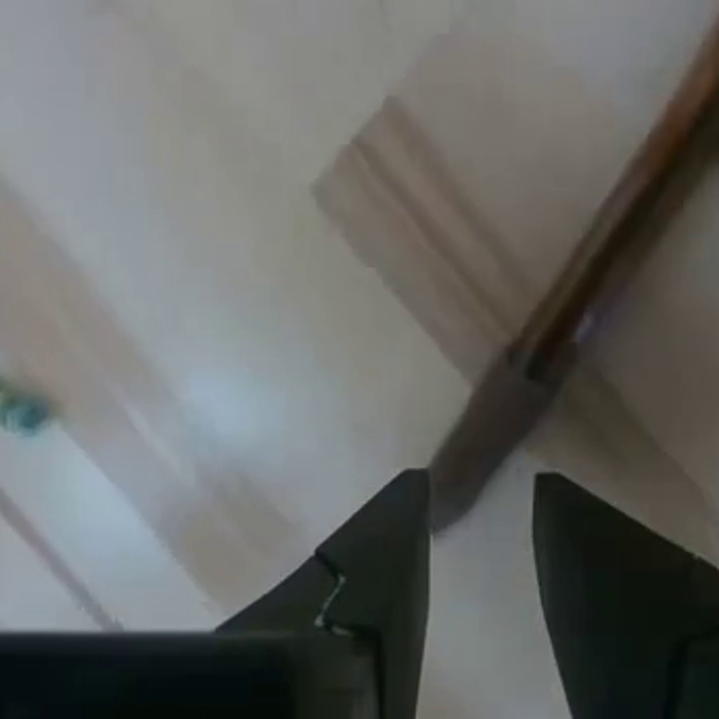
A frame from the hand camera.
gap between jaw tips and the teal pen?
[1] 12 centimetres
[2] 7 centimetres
1
